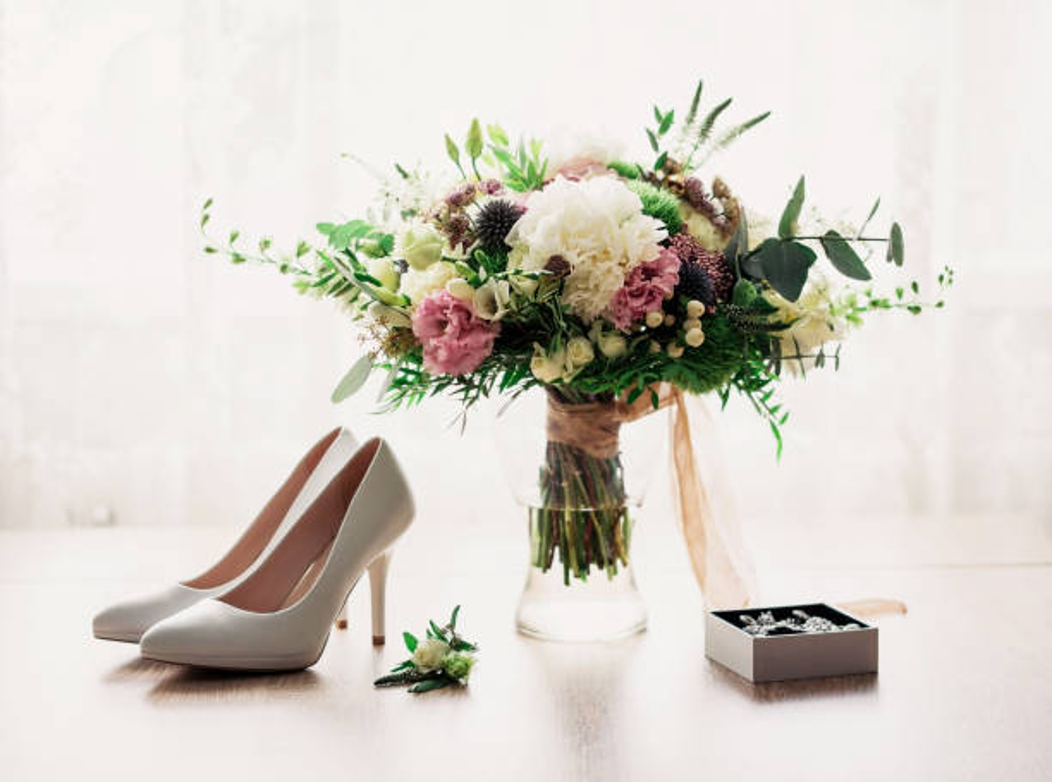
Q: Guess how far the small flower sprig @ (434, 659) is from the lens.
A: 1.24 m
Q: How far is it from the small flower sprig @ (434, 659) over to the black jewelry box @ (789, 645)?
A: 0.24 m
Q: The bridal bouquet @ (588, 296): more than 3 m from the lens or not? Answer yes or no.
A: No
Q: Could you tell me how far apart the glass vase @ (578, 511) and the white high heel shoe @ (299, 580) really are?
A: 0.22 m
Q: What distance separates the black jewelry box @ (789, 645) from the camera?
A: 1.23 m
